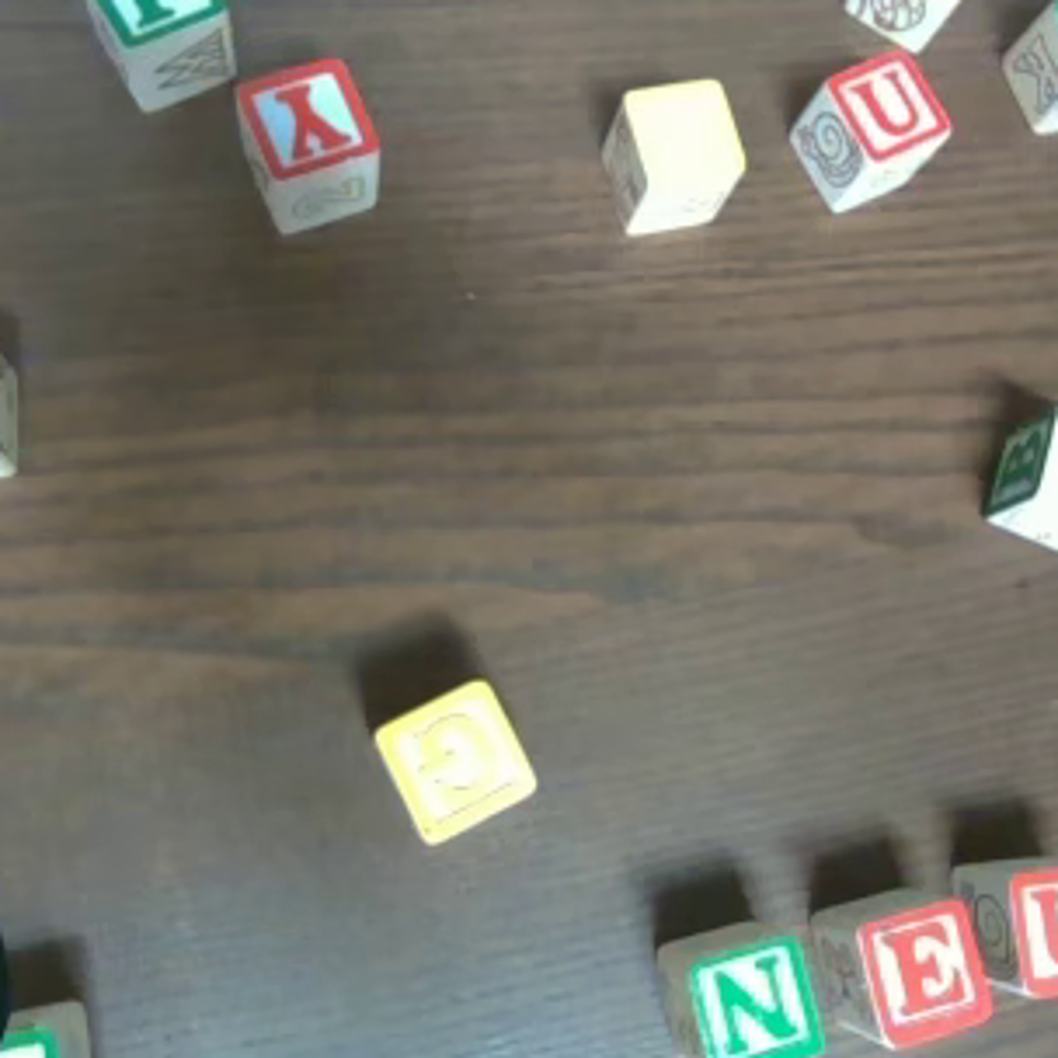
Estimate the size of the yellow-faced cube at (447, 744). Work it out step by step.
Physical span ~ 3.1 cm
Edges: (427, 704), (485, 819)
Span in the image = sqrt((485 - 427)**2 + (819 - 704)**2) = 129 px
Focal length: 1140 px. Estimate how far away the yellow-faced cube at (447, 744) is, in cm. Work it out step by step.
Depth = focal length * physical span / span in the image = 1140 * 3.1 / 129 = 27.4 cm
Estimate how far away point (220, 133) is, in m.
0.325
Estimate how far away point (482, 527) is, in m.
0.315
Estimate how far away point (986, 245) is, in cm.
36.1
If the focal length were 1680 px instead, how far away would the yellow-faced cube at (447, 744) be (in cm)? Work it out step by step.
Depth = focal length * physical span / span in the image = 1680 * 3.1 / 129 = 40.4 cm
